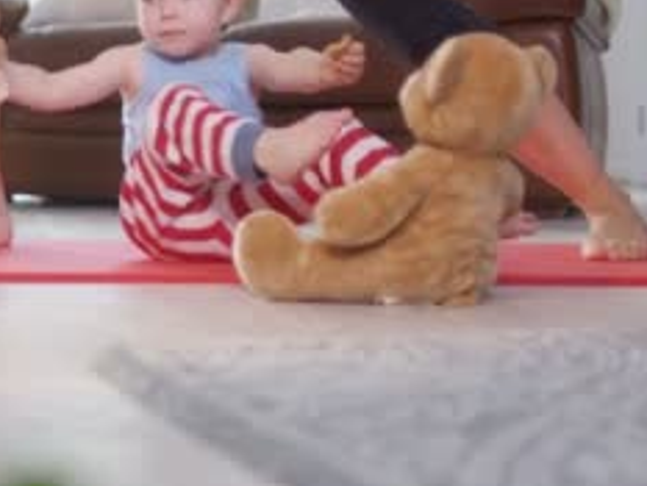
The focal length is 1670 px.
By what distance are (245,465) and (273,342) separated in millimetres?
505

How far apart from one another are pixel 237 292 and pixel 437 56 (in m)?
0.36

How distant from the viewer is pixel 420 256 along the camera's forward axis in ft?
5.95

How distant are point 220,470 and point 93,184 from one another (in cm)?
334

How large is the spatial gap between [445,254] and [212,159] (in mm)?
394

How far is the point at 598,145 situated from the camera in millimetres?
4055

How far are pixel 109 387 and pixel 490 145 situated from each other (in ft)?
2.49

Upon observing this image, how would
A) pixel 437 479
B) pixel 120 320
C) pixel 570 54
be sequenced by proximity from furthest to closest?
pixel 570 54
pixel 120 320
pixel 437 479

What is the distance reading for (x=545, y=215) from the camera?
155 inches

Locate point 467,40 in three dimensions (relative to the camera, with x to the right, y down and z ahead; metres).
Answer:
(0.15, -0.22, 1.80)

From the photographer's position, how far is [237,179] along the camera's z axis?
2099mm

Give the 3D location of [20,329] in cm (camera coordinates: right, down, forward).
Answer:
(-28, 8, 151)

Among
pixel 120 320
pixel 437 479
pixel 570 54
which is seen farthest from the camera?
pixel 570 54

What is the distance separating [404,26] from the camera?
205cm

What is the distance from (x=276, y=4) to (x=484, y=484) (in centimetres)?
362

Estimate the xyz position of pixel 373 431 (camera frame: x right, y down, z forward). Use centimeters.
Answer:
(3, 10, 93)

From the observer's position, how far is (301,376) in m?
1.17

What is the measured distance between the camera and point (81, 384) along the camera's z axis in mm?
1154

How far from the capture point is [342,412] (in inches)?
39.4

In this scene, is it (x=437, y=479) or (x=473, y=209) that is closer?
(x=437, y=479)

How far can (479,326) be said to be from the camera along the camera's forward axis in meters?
1.60

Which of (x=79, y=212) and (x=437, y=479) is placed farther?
(x=79, y=212)

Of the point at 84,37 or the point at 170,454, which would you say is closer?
the point at 170,454
